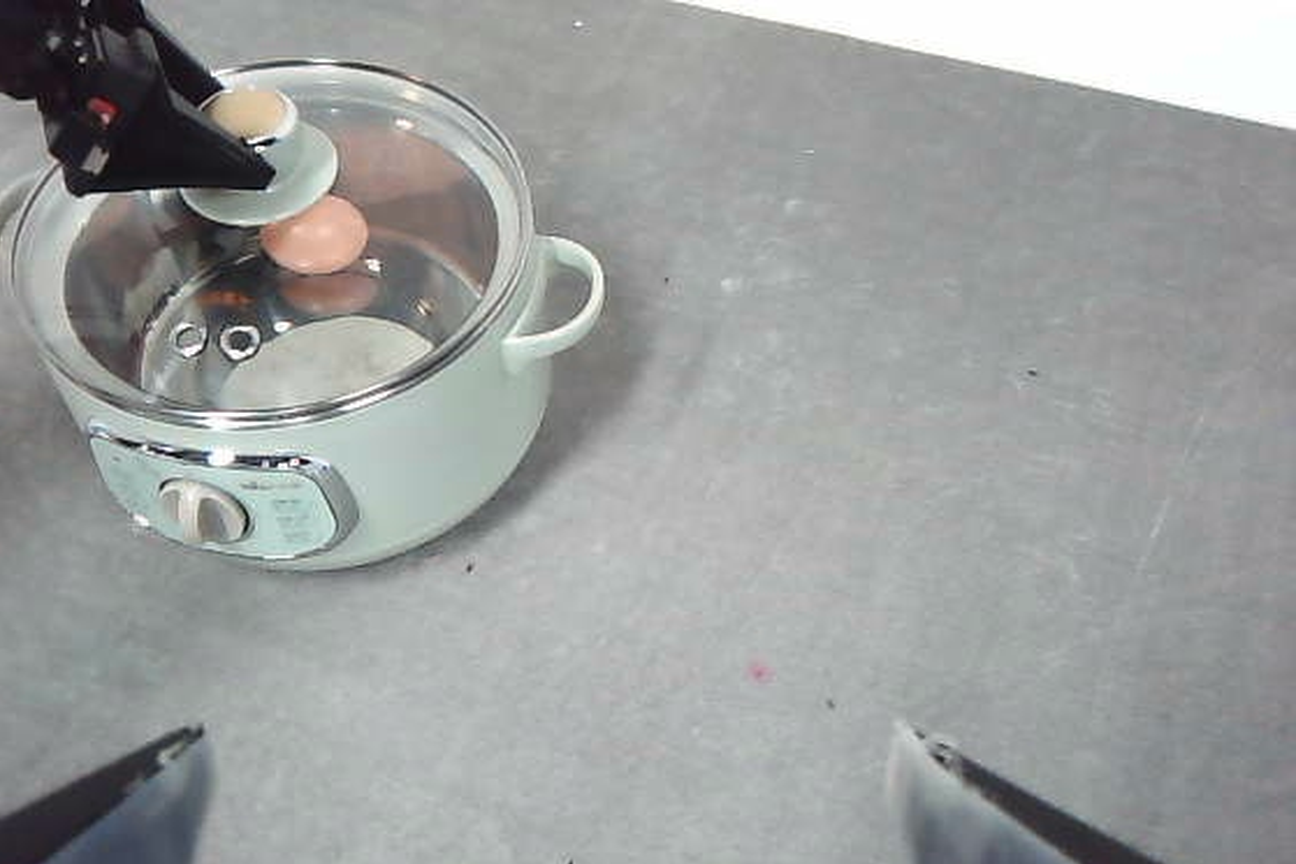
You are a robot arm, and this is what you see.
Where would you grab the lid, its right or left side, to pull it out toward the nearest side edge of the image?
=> left
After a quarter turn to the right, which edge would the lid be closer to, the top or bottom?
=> top
